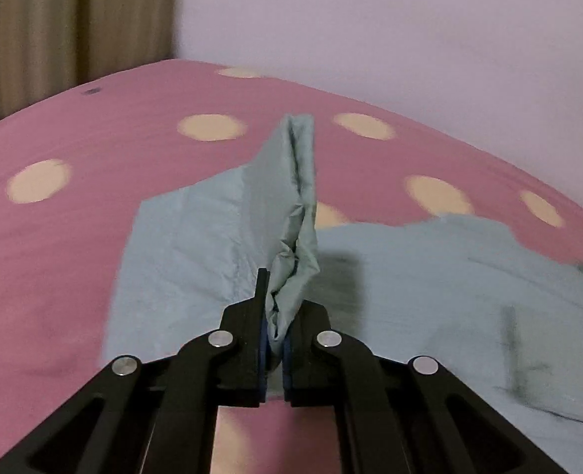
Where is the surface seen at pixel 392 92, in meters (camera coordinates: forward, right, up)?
(0.625, 0.237, 0.324)

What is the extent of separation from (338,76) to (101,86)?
23.11 inches

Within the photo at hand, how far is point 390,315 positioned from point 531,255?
0.892 ft

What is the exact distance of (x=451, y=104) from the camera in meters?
0.574

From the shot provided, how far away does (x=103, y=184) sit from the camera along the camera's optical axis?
0.339 m

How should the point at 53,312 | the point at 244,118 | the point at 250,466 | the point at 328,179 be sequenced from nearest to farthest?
the point at 250,466 → the point at 53,312 → the point at 328,179 → the point at 244,118

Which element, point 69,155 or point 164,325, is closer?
point 164,325

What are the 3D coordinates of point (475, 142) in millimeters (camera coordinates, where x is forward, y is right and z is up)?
(593, 424, 201)

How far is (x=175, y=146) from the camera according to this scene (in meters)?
0.429

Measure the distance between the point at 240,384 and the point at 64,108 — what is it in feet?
2.304

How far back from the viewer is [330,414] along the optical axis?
8.01 inches

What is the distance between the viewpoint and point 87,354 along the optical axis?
0.193 meters

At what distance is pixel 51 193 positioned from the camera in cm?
30.9

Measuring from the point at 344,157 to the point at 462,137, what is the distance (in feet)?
1.140

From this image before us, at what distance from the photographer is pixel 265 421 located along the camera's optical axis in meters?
0.192

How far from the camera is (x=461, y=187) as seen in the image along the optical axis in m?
0.465

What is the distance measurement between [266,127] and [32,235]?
0.405m

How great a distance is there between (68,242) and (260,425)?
0.260 m

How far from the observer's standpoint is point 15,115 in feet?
1.458

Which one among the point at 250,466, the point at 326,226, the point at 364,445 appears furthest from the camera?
the point at 326,226

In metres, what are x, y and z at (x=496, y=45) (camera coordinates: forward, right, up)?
(0.447, 0.440, 0.380)

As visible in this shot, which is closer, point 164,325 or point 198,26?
point 164,325

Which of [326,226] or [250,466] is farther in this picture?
[326,226]
